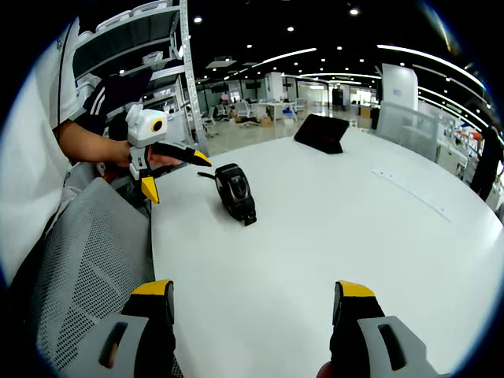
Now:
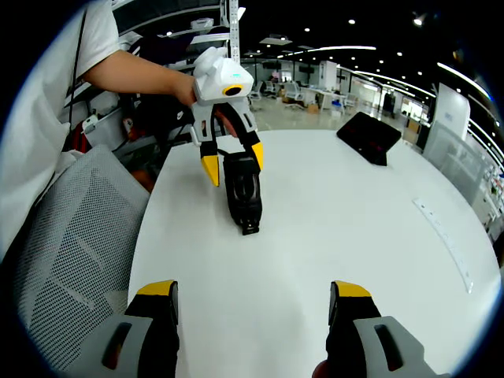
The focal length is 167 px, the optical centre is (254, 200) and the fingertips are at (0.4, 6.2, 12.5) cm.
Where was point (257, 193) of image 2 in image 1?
[248, 191]
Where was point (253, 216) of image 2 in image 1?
[249, 209]
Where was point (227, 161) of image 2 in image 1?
[219, 173]
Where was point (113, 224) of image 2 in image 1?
[123, 250]
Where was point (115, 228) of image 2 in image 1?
[126, 254]
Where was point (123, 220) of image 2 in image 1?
[131, 245]
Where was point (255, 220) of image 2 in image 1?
[252, 212]
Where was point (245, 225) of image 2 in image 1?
[245, 218]
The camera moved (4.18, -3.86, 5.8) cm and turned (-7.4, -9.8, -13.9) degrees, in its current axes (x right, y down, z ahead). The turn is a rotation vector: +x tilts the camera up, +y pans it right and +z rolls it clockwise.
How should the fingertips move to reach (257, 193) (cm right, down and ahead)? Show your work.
In image 1: (248, 191)
Lens distortion: small
With the camera's turn undone = (248, 191) rotated by (7.4, 9.8, 13.9) degrees = (282, 171)
Disparity in x = 282 - 257 = 25 px
Pixels from centre = 282 - 254 = 28 px
Depth = (focal length * move right - pixels from centre * move ahead) / disparity = (167 * 4.18 - 28 * 5.8) / 25 = (698.06 - 162.4) / 25 = 535.66 / 25 = 21.4 cm
Right of the camera = (x - centre x) * depth / focal length = (257 - 254) * 21.4 / 167 = 0.4 cm
Down from the camera = (y - centre y) * depth / focal length = (193 - 200) * 21.4 / 167 = -0.9 cm
Offset = (right, down, depth) - fingertips = (0.4, -0.9, 21.4) - (0.4, 6.2, 12.5) = (0.0, -7.1, 8.9) cm
Between the fingers? no
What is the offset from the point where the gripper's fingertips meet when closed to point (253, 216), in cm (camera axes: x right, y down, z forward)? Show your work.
In image 1: (249, 209)
Lens distortion: small
With the camera's turn undone = (249, 209) rotated by (7.4, 9.8, 13.9) degrees = (278, 190)
Disparity in y = 190 - 216 = -26 px
Pixels from centre = 190 - 200 = -10 px
Depth = (focal length * move down - pixels from centre * move ahead) / disparity = (167 * (-3.86) - (-10) * 5.8) / (-26) = (-644.62 - (-58)) / (-26) = -586.62 / (-26) = 22.6 cm
Right of the camera = (x - centre x) * depth / focal length = (253 - 254) * 22.6 / 167 = -0.1 cm
Down from the camera = (y - centre y) * depth / focal length = (216 - 200) * 22.6 / 167 = 2.2 cm
Offset = (right, down, depth) - fingertips = (-0.1, 2.2, 22.6) - (0.4, 6.2, 12.5) = (-0.5, -4.0, 10.1) cm
Between the fingers? no
